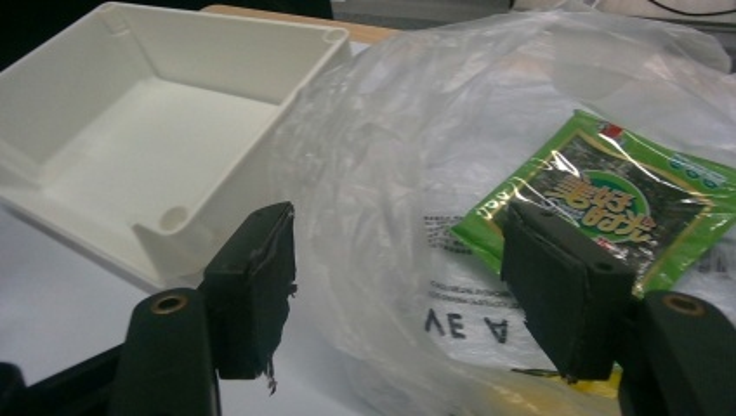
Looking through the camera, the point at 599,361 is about 7 cm away.
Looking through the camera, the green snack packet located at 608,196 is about 23 cm away.
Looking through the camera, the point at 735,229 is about 22 cm away.
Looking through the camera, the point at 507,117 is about 30 cm away.
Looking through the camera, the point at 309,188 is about 18 cm away.
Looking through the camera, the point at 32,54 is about 34 cm away.
